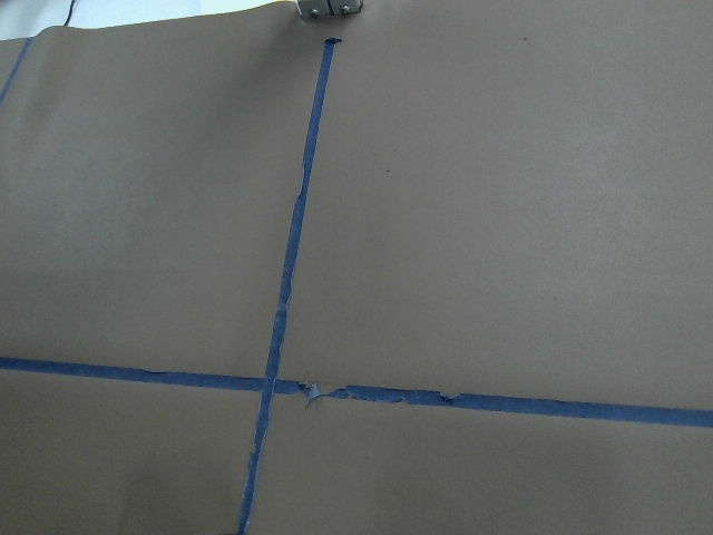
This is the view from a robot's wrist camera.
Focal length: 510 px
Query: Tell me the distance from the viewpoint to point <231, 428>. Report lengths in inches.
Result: The camera is 14.8in from point <231, 428>.
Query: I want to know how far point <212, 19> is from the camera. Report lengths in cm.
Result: Roughly 57.4cm from the viewpoint.
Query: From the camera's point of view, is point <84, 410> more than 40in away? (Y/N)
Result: N
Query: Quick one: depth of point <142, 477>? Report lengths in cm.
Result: It's about 37.6cm away.
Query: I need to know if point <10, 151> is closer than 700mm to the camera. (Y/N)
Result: Y
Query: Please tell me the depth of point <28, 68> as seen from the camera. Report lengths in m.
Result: Looks like 0.613m.
